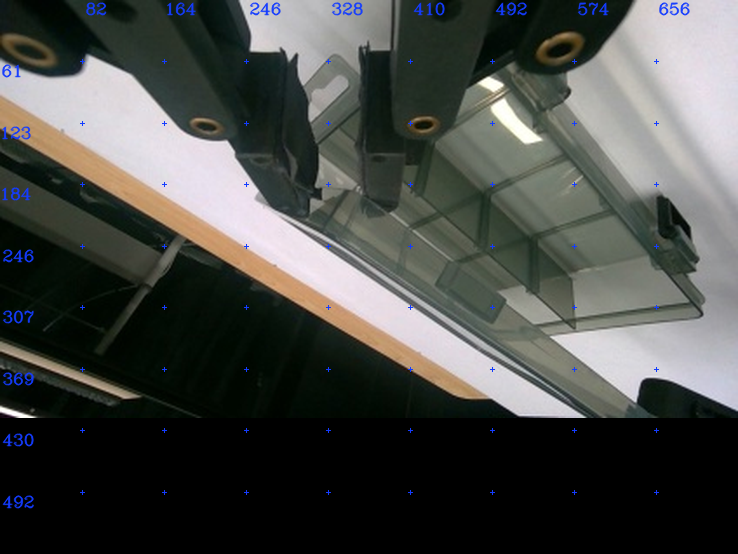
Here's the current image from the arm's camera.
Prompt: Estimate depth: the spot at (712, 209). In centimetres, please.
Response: 19.0 cm, roughly.

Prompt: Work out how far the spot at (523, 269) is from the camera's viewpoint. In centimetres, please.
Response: It's roughly 21.9 cm from the lens.

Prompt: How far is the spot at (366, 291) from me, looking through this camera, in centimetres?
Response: Maybe 35.9 cm.

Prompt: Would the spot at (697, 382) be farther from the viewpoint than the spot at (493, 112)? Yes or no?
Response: yes

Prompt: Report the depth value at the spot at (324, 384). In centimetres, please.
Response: The spot at (324, 384) sits about 139.2 cm away.

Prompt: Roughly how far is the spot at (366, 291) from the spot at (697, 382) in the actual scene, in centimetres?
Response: That's roughly 29.0 cm.

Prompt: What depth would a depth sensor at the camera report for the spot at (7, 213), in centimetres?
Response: I'd say 131.3 cm.

